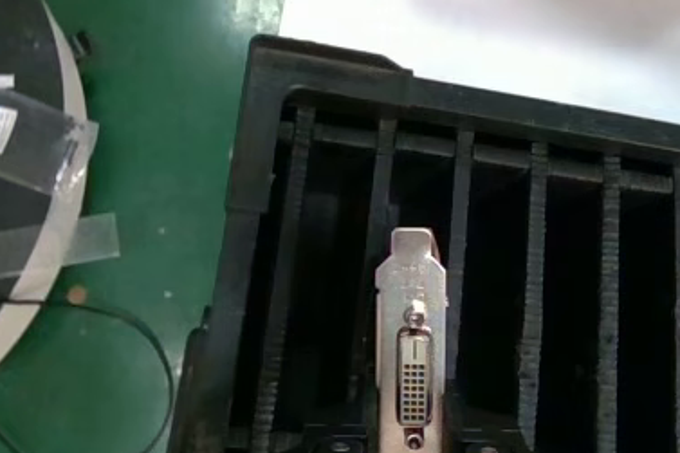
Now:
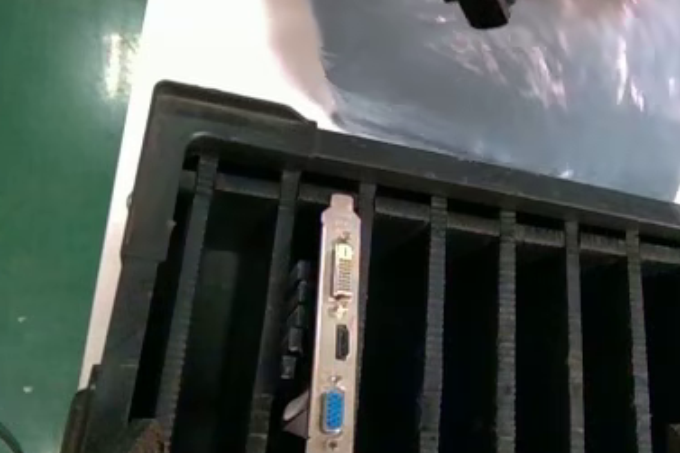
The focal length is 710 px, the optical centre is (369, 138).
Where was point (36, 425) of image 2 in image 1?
[175, 327]
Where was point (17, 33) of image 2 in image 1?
out of view
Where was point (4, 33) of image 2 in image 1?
out of view
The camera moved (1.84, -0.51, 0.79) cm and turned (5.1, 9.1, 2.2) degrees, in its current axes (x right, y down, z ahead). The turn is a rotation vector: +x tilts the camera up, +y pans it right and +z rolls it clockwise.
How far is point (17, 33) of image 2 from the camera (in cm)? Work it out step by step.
In image 1: out of view, so can't triangulate
Depth ≈ 115.2 cm
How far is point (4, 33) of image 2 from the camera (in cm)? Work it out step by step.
In image 1: out of view, so can't triangulate
Depth ≈ 114.5 cm
